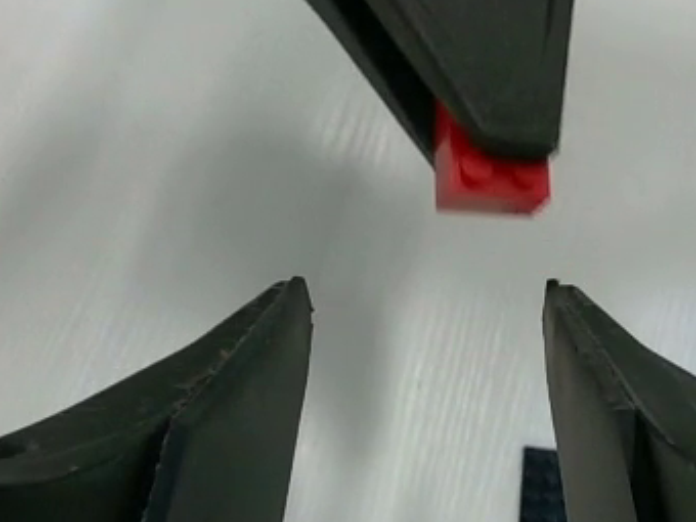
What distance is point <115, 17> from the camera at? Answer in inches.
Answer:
Roughly 14.6 inches from the viewpoint.
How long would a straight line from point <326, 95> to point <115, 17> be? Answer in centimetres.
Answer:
Around 10.0 centimetres.
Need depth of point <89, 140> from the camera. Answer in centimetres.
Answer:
Estimated at 35.1 centimetres.
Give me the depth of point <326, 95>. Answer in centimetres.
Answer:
Approximately 36.8 centimetres.
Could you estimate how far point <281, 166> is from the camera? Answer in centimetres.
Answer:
The depth is 35.5 centimetres.
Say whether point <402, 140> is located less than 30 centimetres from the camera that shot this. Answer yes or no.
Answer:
No.
